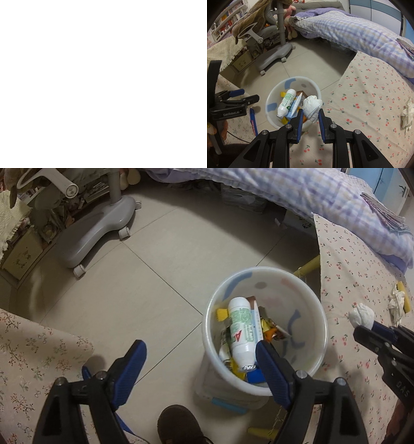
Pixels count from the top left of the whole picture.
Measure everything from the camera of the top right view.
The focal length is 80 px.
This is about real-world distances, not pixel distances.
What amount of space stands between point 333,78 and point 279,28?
2.966 ft

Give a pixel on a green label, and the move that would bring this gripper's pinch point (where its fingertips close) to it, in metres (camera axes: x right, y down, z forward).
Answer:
[286,103], offset (-0.083, 0.005, 0.127)

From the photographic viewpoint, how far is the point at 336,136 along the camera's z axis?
6.1 centimetres

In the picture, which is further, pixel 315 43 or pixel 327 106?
pixel 315 43

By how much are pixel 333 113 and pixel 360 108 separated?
70 mm

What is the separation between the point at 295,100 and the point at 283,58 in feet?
2.500

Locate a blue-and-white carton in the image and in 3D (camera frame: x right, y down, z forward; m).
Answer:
(294, 107), at (-0.056, 0.056, 0.272)

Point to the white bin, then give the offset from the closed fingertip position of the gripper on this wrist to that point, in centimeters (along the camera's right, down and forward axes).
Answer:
(274, 92), offset (-13.5, -3.0, 14.0)

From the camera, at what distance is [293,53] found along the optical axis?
971mm

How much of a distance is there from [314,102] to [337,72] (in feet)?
2.002

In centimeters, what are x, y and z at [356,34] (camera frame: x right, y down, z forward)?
(27.8, -34.6, 33.5)

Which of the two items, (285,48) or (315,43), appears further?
(315,43)

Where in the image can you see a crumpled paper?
[407,114]

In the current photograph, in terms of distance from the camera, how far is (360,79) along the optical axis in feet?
0.685

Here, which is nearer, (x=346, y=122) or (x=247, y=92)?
(x=346, y=122)

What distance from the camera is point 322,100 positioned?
54.6 cm

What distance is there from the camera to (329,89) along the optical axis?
58.1 centimetres

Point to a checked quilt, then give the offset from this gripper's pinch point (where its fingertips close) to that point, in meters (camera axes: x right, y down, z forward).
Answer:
(355, 32), offset (0.273, -0.399, 0.207)

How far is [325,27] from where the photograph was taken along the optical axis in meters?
0.524

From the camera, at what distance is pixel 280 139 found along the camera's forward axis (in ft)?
0.186

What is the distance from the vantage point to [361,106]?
166 millimetres

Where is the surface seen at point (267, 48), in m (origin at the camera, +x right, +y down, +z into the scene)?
(-0.841, -0.820, 1.215)

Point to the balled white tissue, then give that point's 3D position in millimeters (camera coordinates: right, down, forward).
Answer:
(312,107), at (2, 25, 120)
